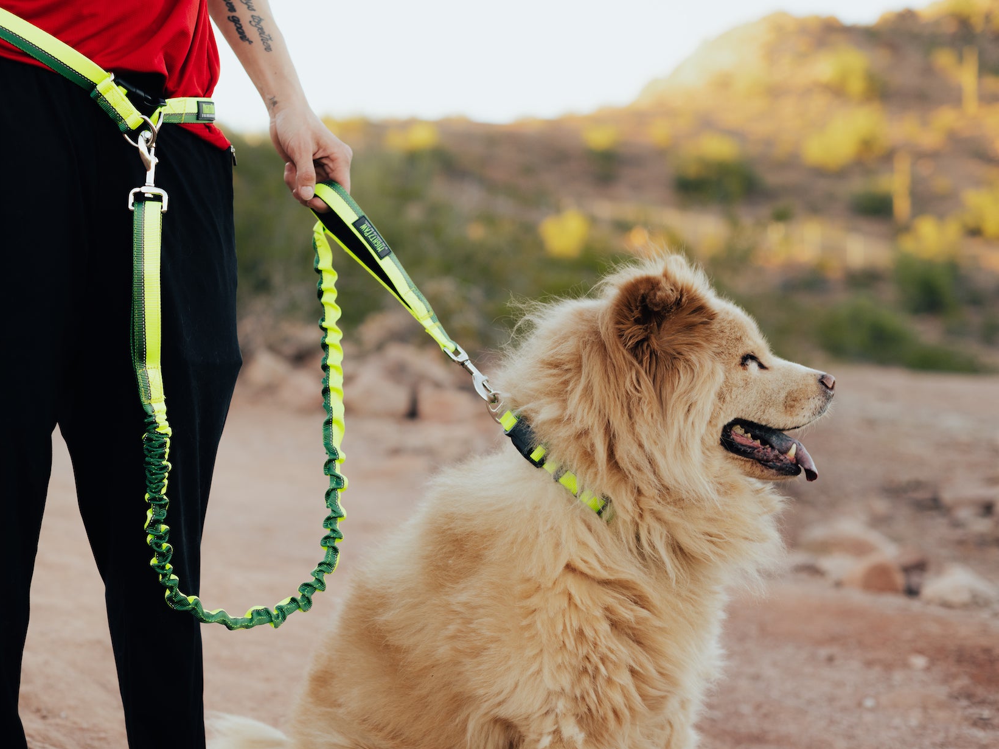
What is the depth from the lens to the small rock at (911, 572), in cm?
668.0
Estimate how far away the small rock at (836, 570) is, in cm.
662.7
